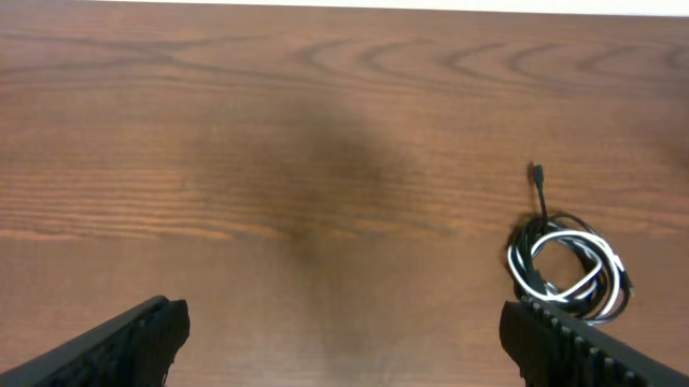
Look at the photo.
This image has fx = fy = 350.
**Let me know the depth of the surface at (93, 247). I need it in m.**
0.357 metres.

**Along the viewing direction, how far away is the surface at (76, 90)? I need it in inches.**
17.0 inches.

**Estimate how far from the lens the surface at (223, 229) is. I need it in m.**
0.372 metres.

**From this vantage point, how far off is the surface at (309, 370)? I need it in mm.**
324 millimetres.

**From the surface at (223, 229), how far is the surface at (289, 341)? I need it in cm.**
13.4 centimetres.

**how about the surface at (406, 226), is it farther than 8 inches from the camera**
Yes.

